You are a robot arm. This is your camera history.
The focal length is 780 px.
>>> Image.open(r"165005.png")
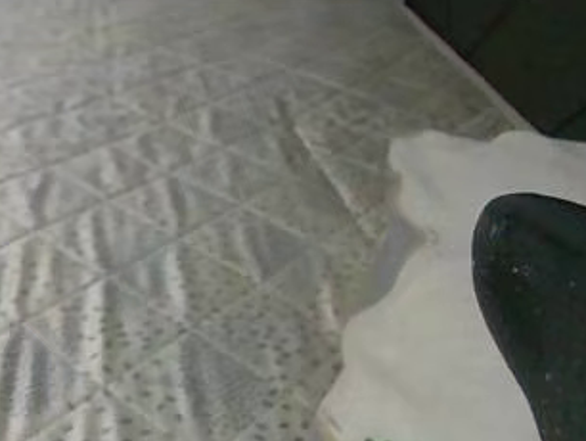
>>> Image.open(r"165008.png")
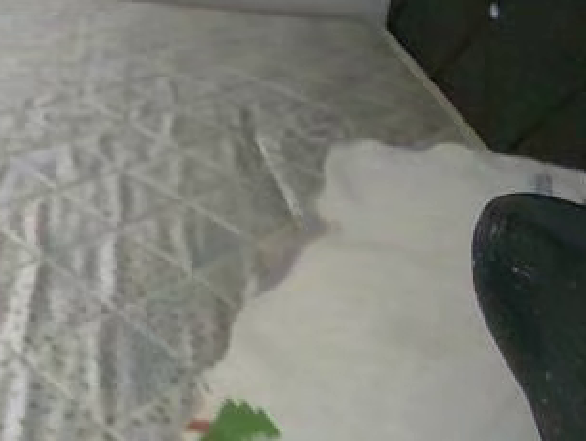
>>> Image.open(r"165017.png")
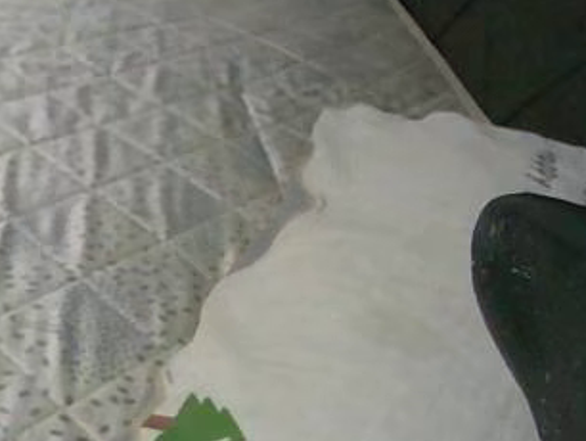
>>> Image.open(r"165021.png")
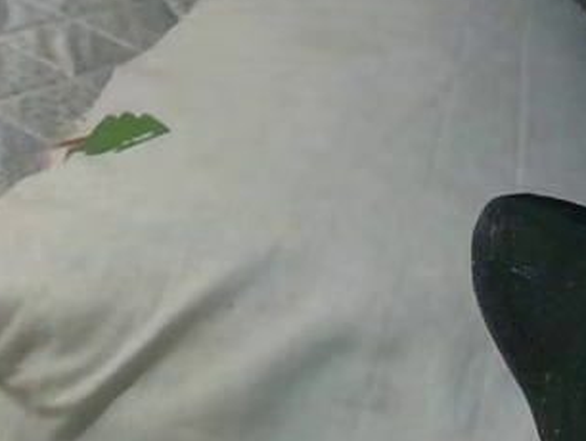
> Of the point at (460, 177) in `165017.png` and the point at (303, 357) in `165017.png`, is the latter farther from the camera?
no
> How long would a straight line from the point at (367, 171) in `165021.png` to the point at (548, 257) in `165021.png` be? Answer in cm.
21.8 cm
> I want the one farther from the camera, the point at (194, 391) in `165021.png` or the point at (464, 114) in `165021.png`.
the point at (464, 114) in `165021.png`
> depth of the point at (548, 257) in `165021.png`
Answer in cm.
9.1 cm
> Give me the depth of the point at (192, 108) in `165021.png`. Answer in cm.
34.3 cm
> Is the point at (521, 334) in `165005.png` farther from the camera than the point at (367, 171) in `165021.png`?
no
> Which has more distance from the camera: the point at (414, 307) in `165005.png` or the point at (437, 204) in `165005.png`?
the point at (437, 204) in `165005.png`
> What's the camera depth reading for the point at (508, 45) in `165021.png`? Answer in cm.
42.5 cm
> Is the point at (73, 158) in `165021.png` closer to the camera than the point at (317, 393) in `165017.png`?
yes
